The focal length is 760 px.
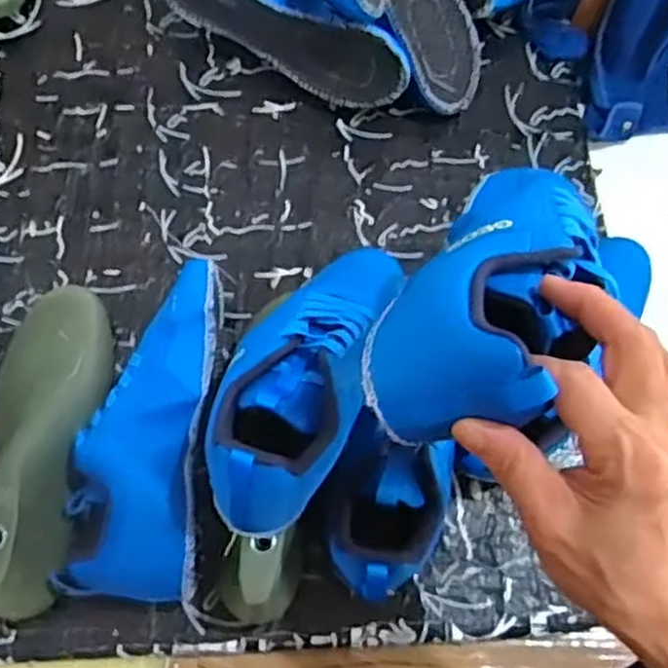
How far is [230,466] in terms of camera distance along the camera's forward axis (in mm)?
394

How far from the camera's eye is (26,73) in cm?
69.0

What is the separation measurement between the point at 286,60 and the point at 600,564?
1.677 ft

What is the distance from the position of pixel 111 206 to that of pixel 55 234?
0.050 metres

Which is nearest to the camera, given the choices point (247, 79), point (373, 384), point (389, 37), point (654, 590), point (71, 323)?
point (654, 590)

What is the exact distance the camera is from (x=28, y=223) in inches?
24.88

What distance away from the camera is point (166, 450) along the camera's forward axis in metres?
0.496

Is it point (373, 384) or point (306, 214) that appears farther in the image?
point (306, 214)

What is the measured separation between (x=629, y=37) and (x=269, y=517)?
20.94 inches

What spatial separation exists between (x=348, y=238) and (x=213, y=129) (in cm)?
15.7

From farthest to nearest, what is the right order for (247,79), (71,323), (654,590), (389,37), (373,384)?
1. (247,79)
2. (389,37)
3. (71,323)
4. (373,384)
5. (654,590)

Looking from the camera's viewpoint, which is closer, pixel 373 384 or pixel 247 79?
pixel 373 384

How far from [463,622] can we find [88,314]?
347 millimetres

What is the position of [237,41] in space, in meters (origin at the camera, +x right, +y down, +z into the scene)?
(-0.085, -0.256, 0.663)

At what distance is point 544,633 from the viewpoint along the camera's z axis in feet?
1.734

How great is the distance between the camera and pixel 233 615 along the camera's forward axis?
51.6cm

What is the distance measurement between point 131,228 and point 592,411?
44.5 centimetres

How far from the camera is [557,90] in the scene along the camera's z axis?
0.694m

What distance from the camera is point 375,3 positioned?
1.995ft

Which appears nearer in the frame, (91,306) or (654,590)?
(654,590)

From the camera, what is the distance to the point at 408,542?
0.489 metres

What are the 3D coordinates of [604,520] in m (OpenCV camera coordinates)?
(0.102, 0.070, 0.288)

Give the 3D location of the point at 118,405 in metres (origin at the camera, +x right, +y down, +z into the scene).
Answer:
(-0.142, 0.047, 0.505)
